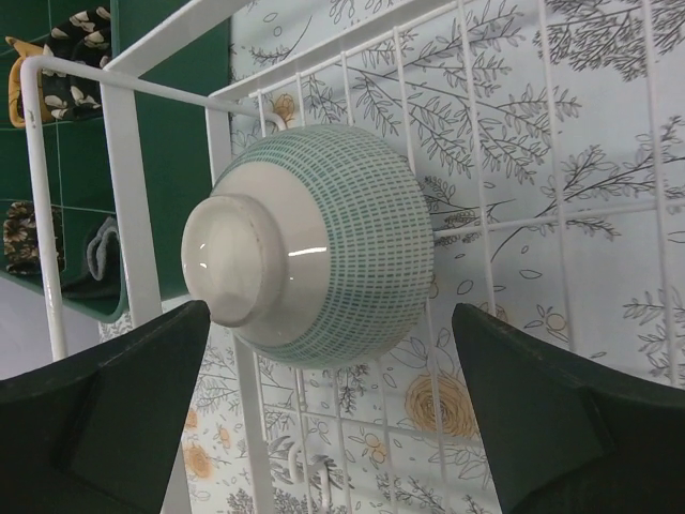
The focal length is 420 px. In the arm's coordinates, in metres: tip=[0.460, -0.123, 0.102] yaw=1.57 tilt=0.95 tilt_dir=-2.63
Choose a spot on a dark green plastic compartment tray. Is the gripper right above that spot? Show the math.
Dark green plastic compartment tray: pixel (172, 125)
Where the gripper would land: (330, 311)
Offset right in the picture ≈ -0.136 m
Offset up in the picture ≈ 0.088 m
Picture right, in the arm's axes = (cos(yaw), sin(yaw)) = (cos(1.57), sin(1.57)) = (0.001, 1.000)
Picture up, in the arm's axes = (-sin(yaw), cos(yaw)) = (-1.000, 0.001)
Move = offset right × picture right + offset up × picture up = -0.136 × (0.001, 1.000) + 0.088 × (-1.000, 0.001) = (-0.088, -0.136) m
Target = tip + move = (0.460, -0.123) + (-0.088, -0.136) = (0.372, -0.259) m
Length of the move = √((-0.088)² + (-0.136)²) = 0.162 m
Lined up (within 0.02 m)? 0.162 ≥ 0.02, so no
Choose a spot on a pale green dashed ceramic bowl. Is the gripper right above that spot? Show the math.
Pale green dashed ceramic bowl: pixel (307, 245)
Where the gripper would land: (330, 311)
Offset right in the picture ≈ -0.004 m
Offset up in the picture ≈ 0.024 m
Picture right, in the arm's axes = (cos(yaw), sin(yaw)) = (cos(1.57), sin(1.57)) = (0.001, 1.000)
Picture up, in the arm's axes = (-sin(yaw), cos(yaw)) = (-1.000, 0.001)
Move = offset right × picture right + offset up × picture up = -0.004 × (0.001, 1.000) + 0.024 × (-1.000, 0.001) = (-0.024, -0.004) m
Target = tip + move = (0.460, -0.123) + (-0.024, -0.004) = (0.436, -0.127) m
Length of the move = √((-0.024)² + (-0.004)²) = 0.024 m
Lined up (within 0.02 m)? 0.024 ≥ 0.02, so no
